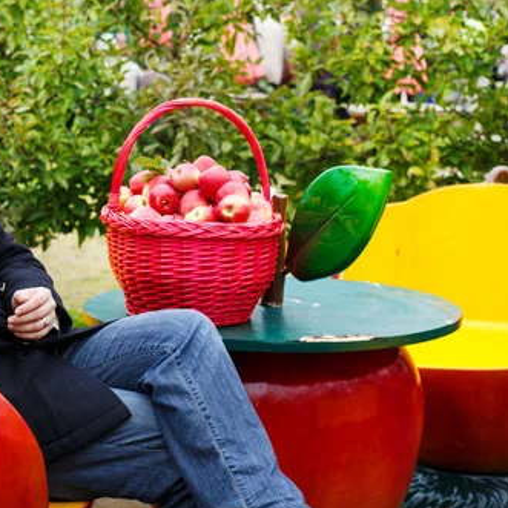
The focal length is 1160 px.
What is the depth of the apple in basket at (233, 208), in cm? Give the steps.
Endpoints: (215, 208), (251, 208)
Physical size ≈ 8.9 cm
Apparent size = 251 − 215 = 36 px
Depth = focal length × physical size / apparent size = 1160 × 8.9 / 36 = 286.8 cm
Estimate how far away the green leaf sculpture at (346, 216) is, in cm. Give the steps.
Endpoints: (354, 165), (316, 279)
Physical size ≈ 31.8 cm
Apparent size = √((354 − 316)² + (279 − 165)²) = 120 px
Depth = focal length × physical size / apparent size = 1160 × 31.8 / 120 = 307.4 cm
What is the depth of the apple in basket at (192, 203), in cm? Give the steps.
Endpoints: (179, 213), (208, 200)
Physical size ≈ 8.2 cm
Apparent size = √((208 − 179)² + (213 − 200)²) = 32 px
Depth = focal length × physical size / apparent size = 1160 × 8.2 / 32 = 297.2 cm
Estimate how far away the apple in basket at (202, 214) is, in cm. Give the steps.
Endpoints: (183, 216), (216, 215)
Physical size ≈ 8.2 cm
Apparent size = √((216 − 183)² + (216 − 215)²) = 33 px
Depth = focal length × physical size / apparent size = 1160 × 8.2 / 33 = 288.2 cm
